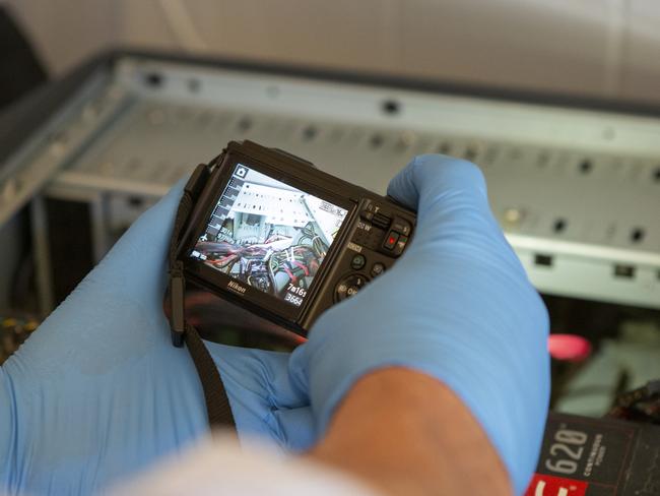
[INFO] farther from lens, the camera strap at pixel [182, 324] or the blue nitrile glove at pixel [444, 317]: the camera strap
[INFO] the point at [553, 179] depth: 35.7 inches
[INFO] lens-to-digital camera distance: 26.6 inches
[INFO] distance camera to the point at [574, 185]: 35.5 inches
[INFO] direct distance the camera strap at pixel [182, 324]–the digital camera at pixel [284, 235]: 2.6 inches
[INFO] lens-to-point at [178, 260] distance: 27.0 inches
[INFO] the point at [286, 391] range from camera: 26.5 inches
